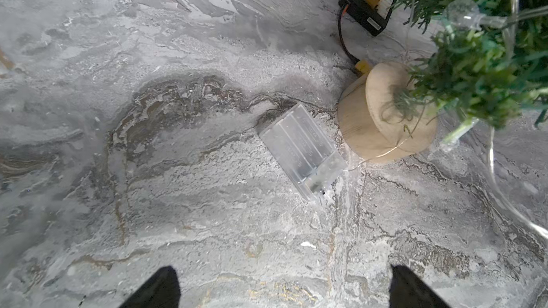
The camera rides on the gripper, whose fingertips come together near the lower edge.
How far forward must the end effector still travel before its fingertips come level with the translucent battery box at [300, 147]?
Estimated 15.2 cm.
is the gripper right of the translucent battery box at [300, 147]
no
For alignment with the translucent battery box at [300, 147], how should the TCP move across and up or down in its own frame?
Go 1.4 cm right and 3.1 cm down.
